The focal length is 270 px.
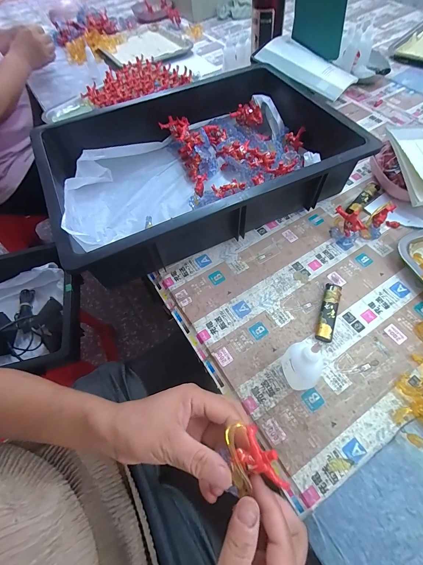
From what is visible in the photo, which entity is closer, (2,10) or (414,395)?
(414,395)

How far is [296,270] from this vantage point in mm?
387

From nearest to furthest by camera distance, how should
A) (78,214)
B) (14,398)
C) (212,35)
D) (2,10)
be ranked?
(14,398) → (78,214) → (212,35) → (2,10)

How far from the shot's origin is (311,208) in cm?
43.7

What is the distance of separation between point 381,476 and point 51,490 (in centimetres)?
31.5

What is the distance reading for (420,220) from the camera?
1.354 ft

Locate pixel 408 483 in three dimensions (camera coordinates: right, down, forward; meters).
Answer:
(0.187, 0.190, 0.256)

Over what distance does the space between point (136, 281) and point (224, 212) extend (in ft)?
2.974

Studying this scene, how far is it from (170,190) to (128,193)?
0.243ft

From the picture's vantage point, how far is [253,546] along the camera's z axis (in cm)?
19.6

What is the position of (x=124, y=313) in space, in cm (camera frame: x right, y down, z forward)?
(-37.2, 13.1, 115.7)

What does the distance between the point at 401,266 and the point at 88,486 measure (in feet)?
1.582

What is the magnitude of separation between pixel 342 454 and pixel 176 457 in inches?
6.79

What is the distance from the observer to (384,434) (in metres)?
0.279

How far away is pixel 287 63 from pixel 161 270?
0.520m

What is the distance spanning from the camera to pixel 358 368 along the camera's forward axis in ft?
1.035

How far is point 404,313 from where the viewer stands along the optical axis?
34.6 cm

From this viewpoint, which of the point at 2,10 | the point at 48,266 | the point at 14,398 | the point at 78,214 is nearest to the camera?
the point at 14,398

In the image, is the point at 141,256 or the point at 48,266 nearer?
the point at 141,256

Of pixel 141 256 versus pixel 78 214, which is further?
pixel 78 214

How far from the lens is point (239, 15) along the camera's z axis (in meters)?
0.908

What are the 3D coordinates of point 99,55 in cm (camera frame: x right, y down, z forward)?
(-37.1, -75.0, 89.4)

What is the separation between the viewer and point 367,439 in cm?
27.8
